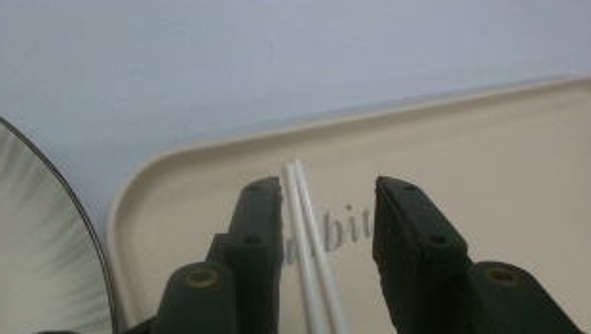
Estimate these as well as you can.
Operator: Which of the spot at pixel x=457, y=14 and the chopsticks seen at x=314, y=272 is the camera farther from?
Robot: The spot at pixel x=457, y=14
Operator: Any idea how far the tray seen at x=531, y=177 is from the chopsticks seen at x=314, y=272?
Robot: Approx. 17 centimeters
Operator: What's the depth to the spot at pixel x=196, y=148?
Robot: Approx. 16 centimeters
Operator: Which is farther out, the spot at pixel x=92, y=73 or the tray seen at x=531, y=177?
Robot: The tray seen at x=531, y=177
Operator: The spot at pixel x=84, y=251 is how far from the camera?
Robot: Approx. 12 centimeters
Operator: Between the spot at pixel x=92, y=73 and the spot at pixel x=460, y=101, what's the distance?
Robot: Approx. 19 centimeters
